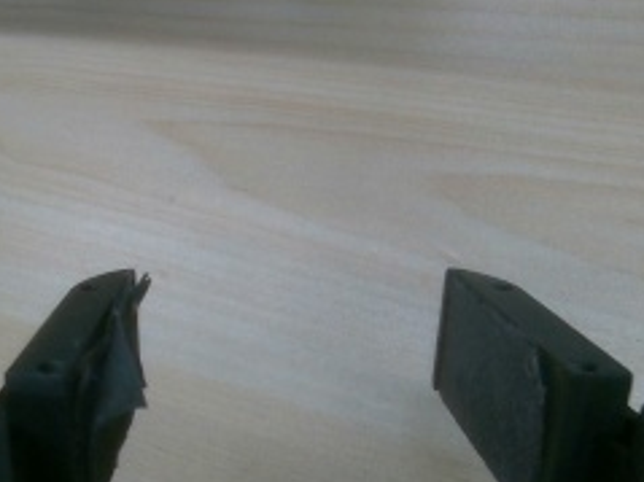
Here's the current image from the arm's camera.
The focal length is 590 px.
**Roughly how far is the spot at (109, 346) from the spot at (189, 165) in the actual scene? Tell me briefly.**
~9.8 centimetres

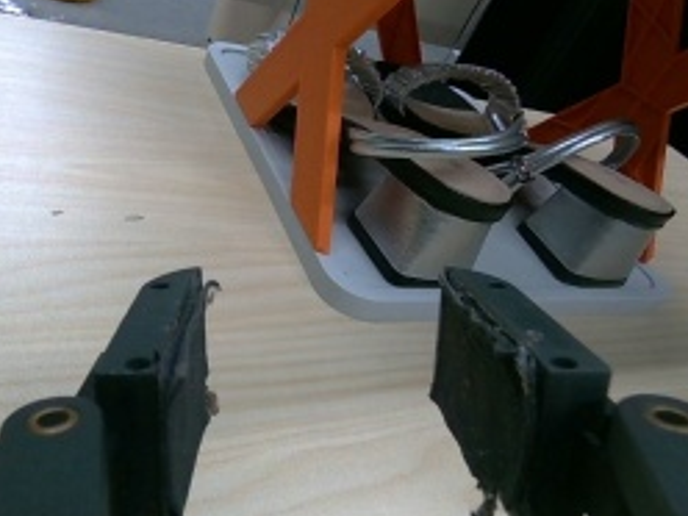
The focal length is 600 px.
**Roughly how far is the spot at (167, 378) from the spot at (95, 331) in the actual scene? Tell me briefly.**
~15.1 centimetres

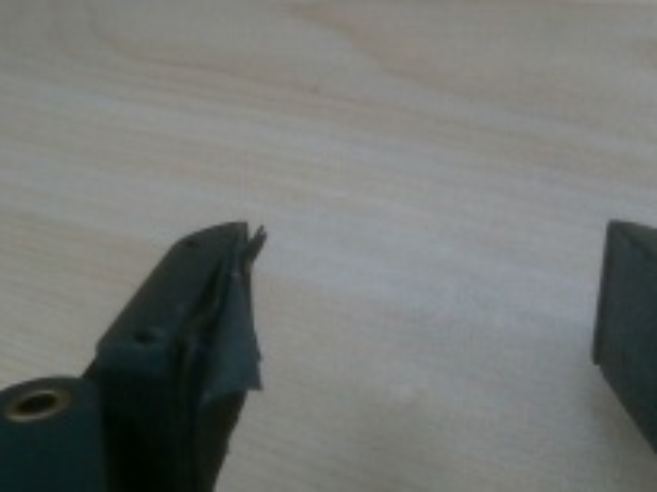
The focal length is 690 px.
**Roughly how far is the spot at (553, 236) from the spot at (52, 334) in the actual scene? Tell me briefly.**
~11.5 centimetres

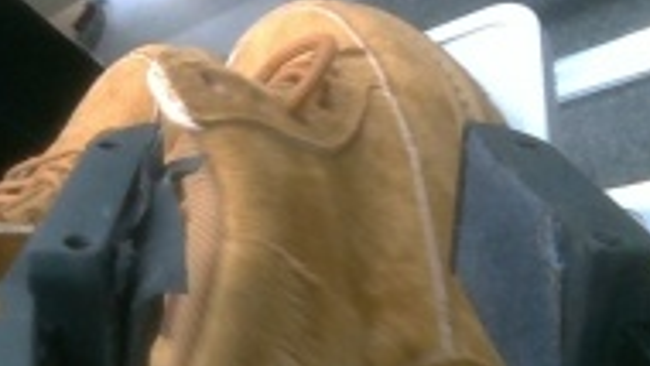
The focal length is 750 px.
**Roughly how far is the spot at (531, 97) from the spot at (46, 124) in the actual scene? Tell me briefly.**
~127.0 centimetres

